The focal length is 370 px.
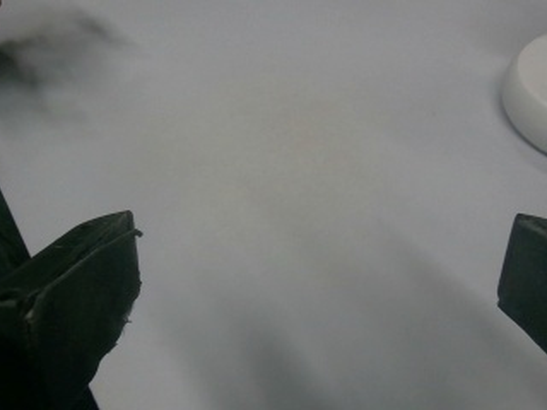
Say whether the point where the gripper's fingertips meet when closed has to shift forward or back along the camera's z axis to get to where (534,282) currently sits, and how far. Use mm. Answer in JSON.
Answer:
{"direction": "back", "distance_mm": 36}

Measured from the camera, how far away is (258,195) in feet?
0.738

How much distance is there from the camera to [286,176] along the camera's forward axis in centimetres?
23.2

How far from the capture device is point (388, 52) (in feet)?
0.986

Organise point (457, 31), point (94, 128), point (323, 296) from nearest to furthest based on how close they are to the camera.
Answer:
1. point (323, 296)
2. point (94, 128)
3. point (457, 31)

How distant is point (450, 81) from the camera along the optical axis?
0.272 metres

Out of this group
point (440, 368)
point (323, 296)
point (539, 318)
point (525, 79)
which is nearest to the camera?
point (539, 318)

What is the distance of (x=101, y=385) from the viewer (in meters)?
0.169

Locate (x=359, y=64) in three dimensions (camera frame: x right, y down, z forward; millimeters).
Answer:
(69, -113, 295)

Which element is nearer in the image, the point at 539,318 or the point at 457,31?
the point at 539,318

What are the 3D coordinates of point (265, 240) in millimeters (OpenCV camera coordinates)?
(-4, 19, 206)

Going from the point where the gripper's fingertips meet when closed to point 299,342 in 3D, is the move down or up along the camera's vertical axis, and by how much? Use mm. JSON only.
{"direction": "down", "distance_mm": 57}

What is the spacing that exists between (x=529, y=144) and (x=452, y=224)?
0.084 meters

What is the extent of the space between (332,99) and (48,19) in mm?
326

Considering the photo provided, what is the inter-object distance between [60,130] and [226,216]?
159 mm

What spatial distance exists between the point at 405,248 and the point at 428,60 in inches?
6.87

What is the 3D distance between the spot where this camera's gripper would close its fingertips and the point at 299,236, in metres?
0.094

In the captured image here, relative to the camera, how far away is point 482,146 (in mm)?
231

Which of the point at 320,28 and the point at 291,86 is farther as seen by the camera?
the point at 320,28

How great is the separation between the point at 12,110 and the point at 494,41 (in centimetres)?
39.5

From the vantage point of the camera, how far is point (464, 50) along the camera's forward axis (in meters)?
0.293

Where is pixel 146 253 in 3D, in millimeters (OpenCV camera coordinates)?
(-71, 27, 209)

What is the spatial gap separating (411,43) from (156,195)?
0.238 meters

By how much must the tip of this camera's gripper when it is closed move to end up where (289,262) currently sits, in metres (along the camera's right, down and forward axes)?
(-0.002, 0.024, 0.084)

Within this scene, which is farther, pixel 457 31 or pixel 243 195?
pixel 457 31

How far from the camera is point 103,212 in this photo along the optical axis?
229 millimetres

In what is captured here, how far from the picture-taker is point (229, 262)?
0.200 metres
